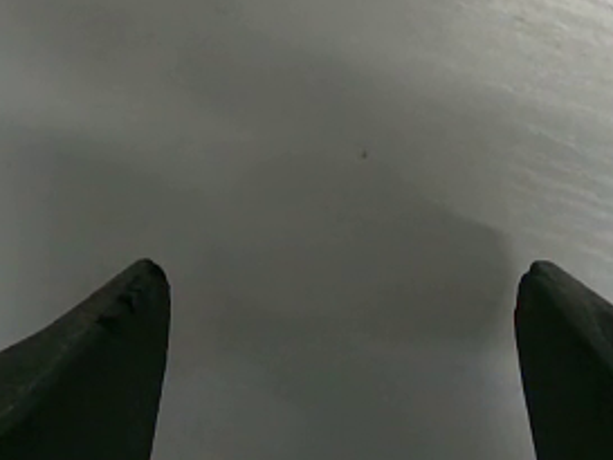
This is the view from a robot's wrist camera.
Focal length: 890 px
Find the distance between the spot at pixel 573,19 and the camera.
Close to 146mm.
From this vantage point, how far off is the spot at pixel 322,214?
The spot at pixel 322,214 sits about 159mm away.
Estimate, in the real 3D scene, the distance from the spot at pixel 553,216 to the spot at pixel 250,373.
Approximately 63mm.
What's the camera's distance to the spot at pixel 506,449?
About 170mm from the camera.
